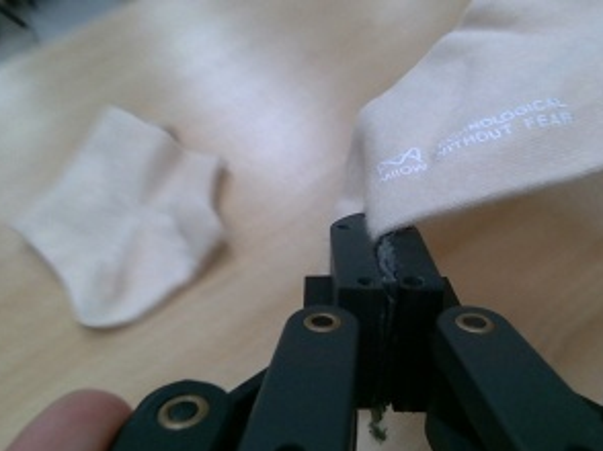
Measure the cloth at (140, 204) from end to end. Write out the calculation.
Actual span ≈ 8.5 cm
Endpoints: (68, 293), (185, 150)
Span in pixels = √((185 - 68)² + (293 - 150)²) = 185 px
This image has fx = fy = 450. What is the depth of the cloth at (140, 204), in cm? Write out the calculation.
Distance from the camera = focal length · actual span / span in pixels = 450 · 8.5 / 185 = 20.7 cm
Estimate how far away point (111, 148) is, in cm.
21.6
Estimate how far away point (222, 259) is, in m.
0.183
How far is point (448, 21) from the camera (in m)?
0.254
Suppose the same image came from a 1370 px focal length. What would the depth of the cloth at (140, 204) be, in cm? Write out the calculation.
Distance from the camera = focal length · actual span / span in pixels = 1370 · 8.5 / 185 = 62.9 cm
